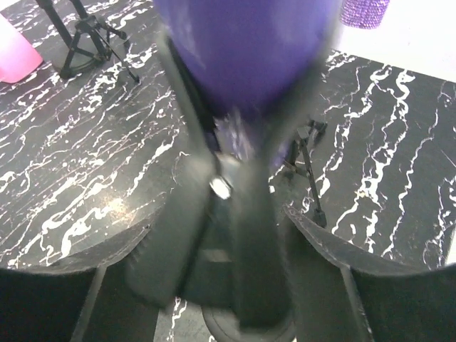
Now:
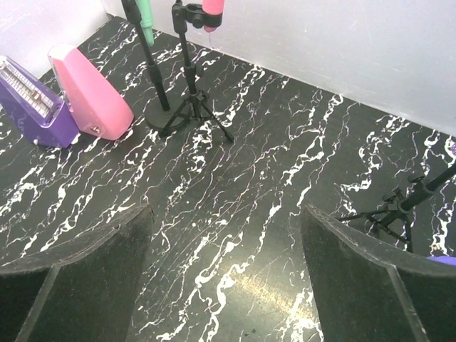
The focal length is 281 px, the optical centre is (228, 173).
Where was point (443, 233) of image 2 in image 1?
[377, 177]
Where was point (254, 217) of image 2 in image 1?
[135, 157]
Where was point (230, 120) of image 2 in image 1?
[143, 62]
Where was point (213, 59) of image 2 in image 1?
[145, 8]
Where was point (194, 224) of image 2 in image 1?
[64, 164]
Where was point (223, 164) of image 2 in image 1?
[120, 103]
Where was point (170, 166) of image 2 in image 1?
[62, 106]
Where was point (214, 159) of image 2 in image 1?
[112, 98]
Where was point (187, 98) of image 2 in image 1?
[78, 25]
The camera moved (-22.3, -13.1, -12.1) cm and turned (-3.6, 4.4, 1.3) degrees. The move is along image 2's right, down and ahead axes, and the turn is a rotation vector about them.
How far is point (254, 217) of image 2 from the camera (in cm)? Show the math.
Same point in image 1: (135, 157)
Lens distortion: small
Corrected for the turn = (135, 157) rotated by (3.6, -4.4, -1.3) degrees = (109, 141)
Disparity in x = 109 - 254 = -145 px
Pixels from centre = 109 - 228 = -119 px
Depth = (focal length × move right - pixels from centre × move ahead) / disparity = (281 × (-22.3) - (-119) × (-12.1)) / (-145) = (-6266.3 - 1439.9) / (-145) = -7706.2 / (-145) = 53.1 cm
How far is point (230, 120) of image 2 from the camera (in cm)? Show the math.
Same point in image 1: (143, 62)
Lens distortion: small
Corrected for the turn = (143, 62) rotated by (3.6, -4.4, -1.3) degrees = (113, 40)
Disparity in x = 113 - 230 = -117 px
Pixels from centre = 113 - 228 = -115 px
Depth = (focal length × move right - pixels from centre × move ahead) / disparity = (281 × (-22.3) - (-115) × (-12.1)) / (-117) = (-6266.3 - 1391.5) / (-117) = -7657.8 / (-117) = 65.5 cm
